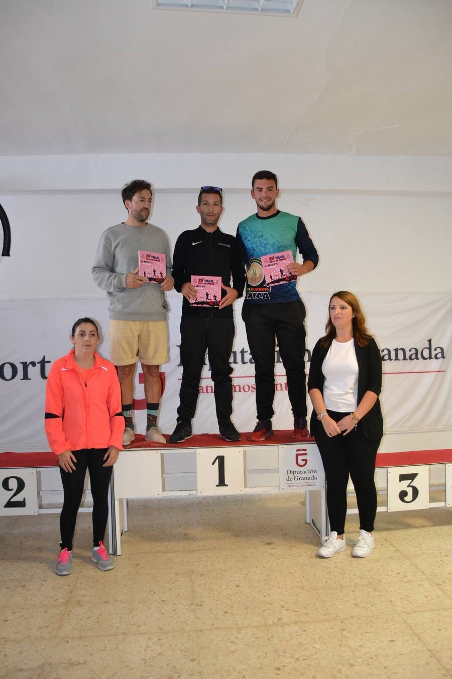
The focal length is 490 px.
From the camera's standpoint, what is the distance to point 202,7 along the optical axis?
2.30 meters

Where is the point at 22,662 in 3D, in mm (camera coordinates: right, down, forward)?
(-801, 1270, 1944)

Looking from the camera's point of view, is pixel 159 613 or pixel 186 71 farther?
pixel 186 71

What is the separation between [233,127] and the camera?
3.58 meters

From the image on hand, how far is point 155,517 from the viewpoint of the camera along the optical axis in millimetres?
3725

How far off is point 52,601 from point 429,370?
134 inches

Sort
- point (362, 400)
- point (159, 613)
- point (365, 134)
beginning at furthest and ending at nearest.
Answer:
point (365, 134)
point (362, 400)
point (159, 613)

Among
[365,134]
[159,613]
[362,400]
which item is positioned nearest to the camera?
[159,613]

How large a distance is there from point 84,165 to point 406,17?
8.43 ft

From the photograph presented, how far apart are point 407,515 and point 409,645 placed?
170cm

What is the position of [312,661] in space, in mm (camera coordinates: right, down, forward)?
(336, 1251, 1921)

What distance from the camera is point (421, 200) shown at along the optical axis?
444 cm

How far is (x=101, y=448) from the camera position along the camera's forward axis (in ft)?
8.93

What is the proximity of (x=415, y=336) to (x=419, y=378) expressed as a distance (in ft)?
1.21

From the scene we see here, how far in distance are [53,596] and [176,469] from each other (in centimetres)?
176

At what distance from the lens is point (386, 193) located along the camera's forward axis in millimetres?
4348

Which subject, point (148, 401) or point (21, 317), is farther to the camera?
point (21, 317)

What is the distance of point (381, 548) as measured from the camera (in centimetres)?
301

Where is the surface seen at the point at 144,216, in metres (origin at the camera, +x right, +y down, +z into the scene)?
(-0.50, -0.76, 3.03)

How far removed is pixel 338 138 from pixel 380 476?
2.95 metres

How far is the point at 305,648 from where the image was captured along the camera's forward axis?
201cm

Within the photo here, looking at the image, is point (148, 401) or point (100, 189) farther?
point (100, 189)

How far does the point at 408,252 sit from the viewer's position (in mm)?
4430
